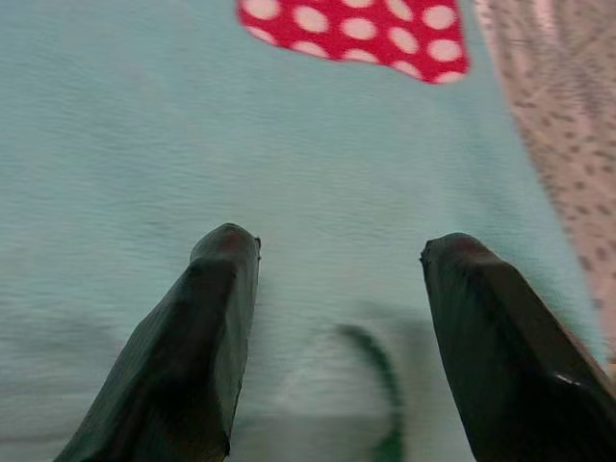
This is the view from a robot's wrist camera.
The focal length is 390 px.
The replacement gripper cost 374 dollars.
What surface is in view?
Light blue fabric

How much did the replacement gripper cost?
374 dollars

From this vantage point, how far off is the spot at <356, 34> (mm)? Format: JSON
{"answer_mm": 186}

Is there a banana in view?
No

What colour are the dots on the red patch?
White

